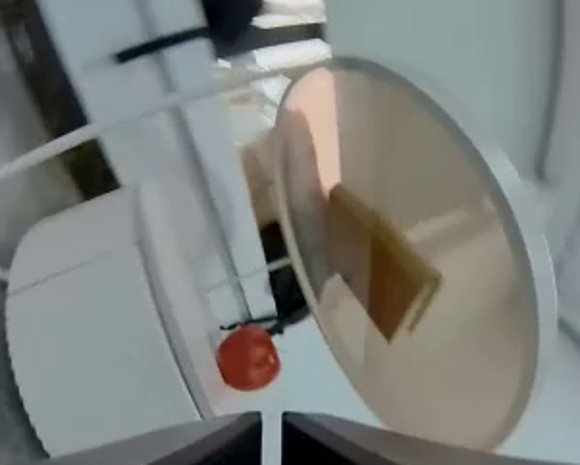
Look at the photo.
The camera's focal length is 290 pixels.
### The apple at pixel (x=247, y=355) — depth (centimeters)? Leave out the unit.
30.8

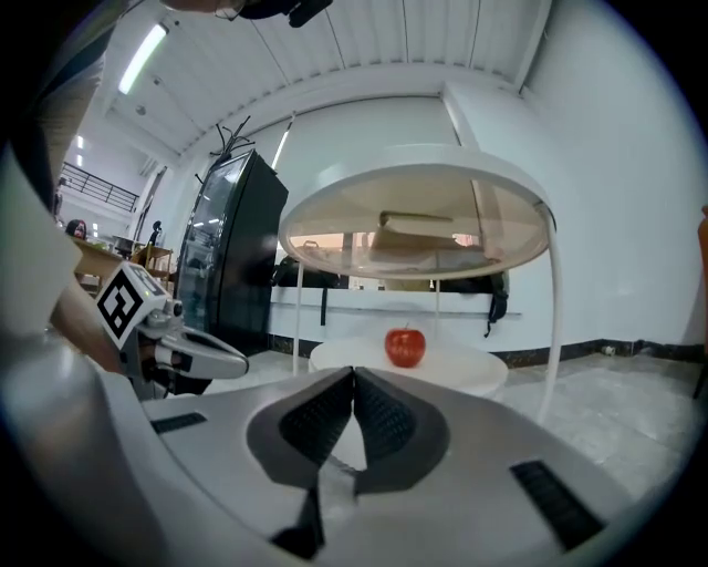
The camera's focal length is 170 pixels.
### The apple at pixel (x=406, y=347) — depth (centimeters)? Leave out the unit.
28.1

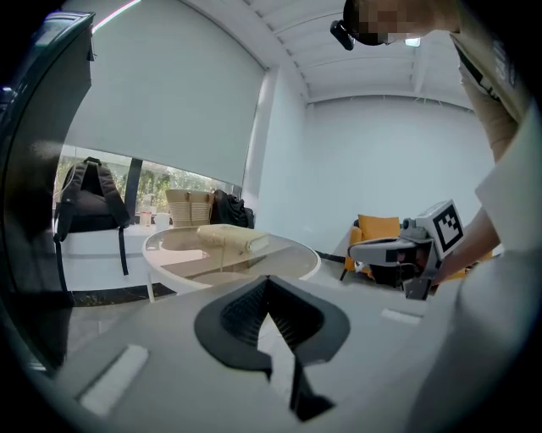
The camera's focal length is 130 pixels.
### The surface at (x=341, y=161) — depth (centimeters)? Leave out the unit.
174.3

